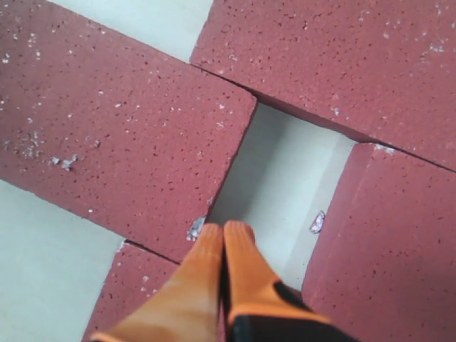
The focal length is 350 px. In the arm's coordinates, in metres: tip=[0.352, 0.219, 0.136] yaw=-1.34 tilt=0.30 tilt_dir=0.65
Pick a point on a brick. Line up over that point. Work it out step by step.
Brick: at (382, 267)
Where the gripper would land: (247, 181)
Offset right in the picture ≈ 0.086 m
Offset up in the picture ≈ -0.043 m
Picture right, in the arm's axes = (cos(yaw), sin(yaw)) = (cos(-1.34), sin(-1.34)) = (0.229, -0.973)
Picture up, in the arm's axes = (-sin(yaw), cos(yaw)) = (0.973, 0.229)
Move = offset right · picture right + offset up · picture up = 0.086 · (0.229, -0.973) + (-0.043) · (0.973, 0.229) = (-0.022, -0.094) m
Goal = tip + move = (0.352, 0.219) + (-0.022, -0.094) = (0.330, 0.125) m
Distance to move = √((-0.022)² + (-0.094)²) = 0.097 m
Already lined up (within 0.02 m)? 0.097 ≥ 0.02, so no
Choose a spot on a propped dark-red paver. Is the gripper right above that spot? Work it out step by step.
Propped dark-red paver: at (154, 127)
Where the gripper would land: (247, 181)
Offset right in the picture ≈ -0.060 m
Offset up in the picture ≈ 0.040 m
Picture right, in the arm's axes = (cos(yaw), sin(yaw)) = (cos(-1.34), sin(-1.34)) = (0.229, -0.973)
Picture up, in the arm's axes = (-sin(yaw), cos(yaw)) = (0.973, 0.229)
Move = offset right · picture right + offset up · picture up = -0.060 · (0.229, -0.973) + 0.040 · (0.973, 0.229) = (0.025, 0.068) m
Goal = tip + move = (0.352, 0.219) + (0.025, 0.068) = (0.377, 0.287) m
Distance to move = √(0.025² + 0.068²) = 0.072 m
Lined up (within 0.02 m)? 0.072 ≥ 0.02, so no
